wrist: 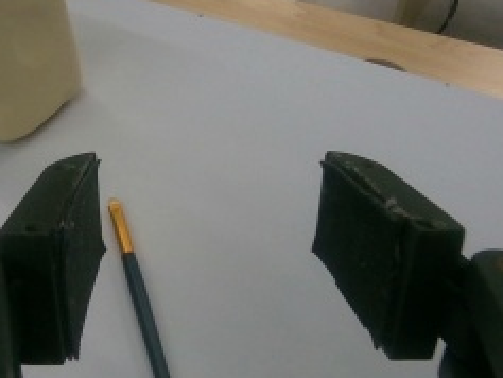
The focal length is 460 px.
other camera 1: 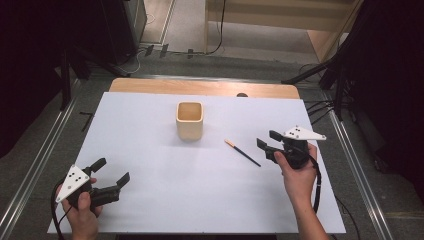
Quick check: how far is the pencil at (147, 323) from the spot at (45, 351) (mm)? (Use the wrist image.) Measured point to point, the pencil at (147, 323) and the spot at (45, 351) are 130 mm apart.
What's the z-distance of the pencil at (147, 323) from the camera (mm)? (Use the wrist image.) The camera's distance to the pencil at (147, 323) comes out to 203 mm.
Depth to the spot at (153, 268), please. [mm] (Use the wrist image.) The estimated depth of the spot at (153, 268) from the camera is 228 mm.
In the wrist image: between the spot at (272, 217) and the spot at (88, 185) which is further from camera Of the spot at (272, 217) and the spot at (88, 185), the one farther from the camera is the spot at (272, 217).
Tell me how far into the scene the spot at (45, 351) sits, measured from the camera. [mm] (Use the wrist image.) From where the picture was taken, the spot at (45, 351) is about 77 mm away.
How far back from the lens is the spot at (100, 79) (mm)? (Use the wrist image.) The spot at (100, 79) lies at roughly 334 mm from the camera.
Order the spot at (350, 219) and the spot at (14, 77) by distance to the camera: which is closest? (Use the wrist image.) Comparing how far the spot at (350, 219) and the spot at (14, 77) are from the camera, the nearer is the spot at (350, 219).
